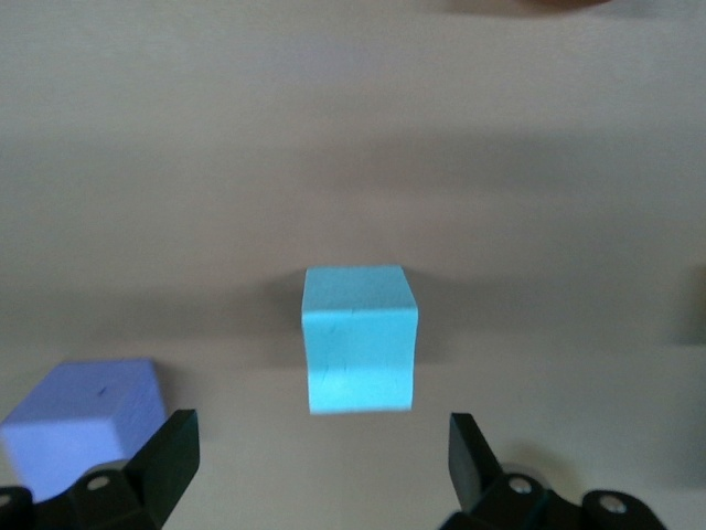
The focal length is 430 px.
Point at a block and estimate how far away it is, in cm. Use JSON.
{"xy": [359, 309], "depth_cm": 21.7}
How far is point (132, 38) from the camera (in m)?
0.214
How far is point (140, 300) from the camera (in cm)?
27.1
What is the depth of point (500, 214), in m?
0.259
